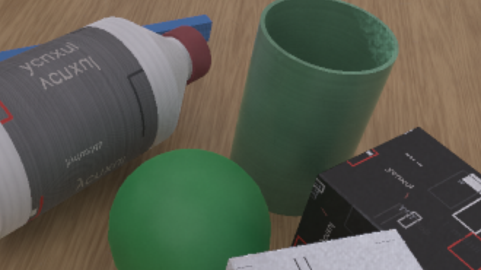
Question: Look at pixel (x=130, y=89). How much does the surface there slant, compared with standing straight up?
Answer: 43°

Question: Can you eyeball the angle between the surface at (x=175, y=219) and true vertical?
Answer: 53°

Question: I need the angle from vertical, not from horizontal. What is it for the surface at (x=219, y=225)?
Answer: 53°

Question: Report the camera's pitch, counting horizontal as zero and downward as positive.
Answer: 40°

